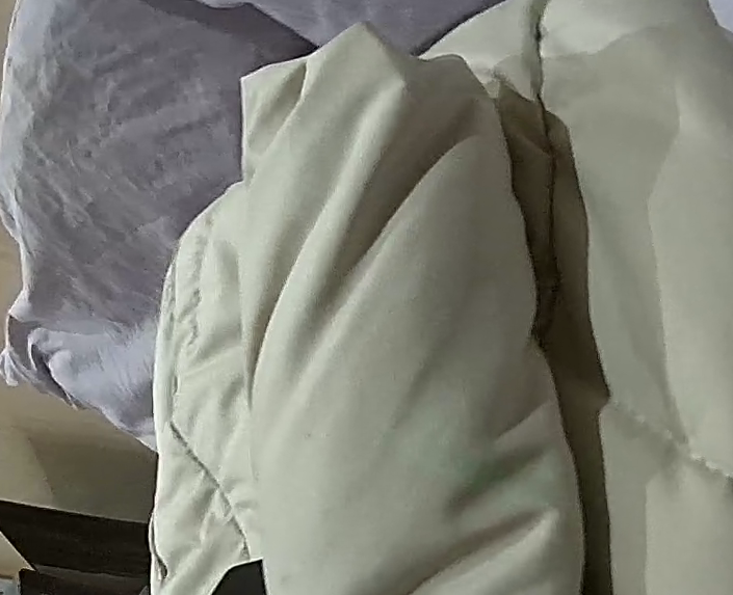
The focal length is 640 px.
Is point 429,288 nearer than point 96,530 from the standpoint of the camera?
Yes

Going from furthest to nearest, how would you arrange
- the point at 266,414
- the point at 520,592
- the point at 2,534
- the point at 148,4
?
the point at 2,534
the point at 148,4
the point at 266,414
the point at 520,592

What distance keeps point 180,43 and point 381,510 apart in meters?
0.394

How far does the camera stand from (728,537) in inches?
2.26

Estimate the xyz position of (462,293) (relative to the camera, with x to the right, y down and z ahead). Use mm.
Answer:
(12, -1, 79)

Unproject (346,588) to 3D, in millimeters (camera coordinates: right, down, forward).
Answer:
(-4, 34, 71)

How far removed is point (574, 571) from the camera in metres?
0.066

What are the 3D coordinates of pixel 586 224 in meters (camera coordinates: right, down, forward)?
(0.031, -0.011, 0.087)

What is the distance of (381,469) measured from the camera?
0.241 ft

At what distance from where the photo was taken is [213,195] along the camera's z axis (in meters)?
0.441

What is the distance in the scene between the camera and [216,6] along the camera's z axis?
351 mm

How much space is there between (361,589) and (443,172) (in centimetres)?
5.3

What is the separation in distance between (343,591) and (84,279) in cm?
52.3

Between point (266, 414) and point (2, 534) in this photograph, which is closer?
point (266, 414)

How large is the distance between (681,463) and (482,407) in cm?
2.4

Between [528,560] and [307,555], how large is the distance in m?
0.027

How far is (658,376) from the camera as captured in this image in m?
0.071

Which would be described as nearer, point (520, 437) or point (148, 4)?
point (520, 437)

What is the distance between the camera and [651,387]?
7.2cm

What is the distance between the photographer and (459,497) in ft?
0.232

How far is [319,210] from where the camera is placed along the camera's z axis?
8.6cm

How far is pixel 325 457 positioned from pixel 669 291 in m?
0.047

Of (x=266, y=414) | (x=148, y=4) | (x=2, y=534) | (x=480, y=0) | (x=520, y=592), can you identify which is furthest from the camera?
(x=2, y=534)
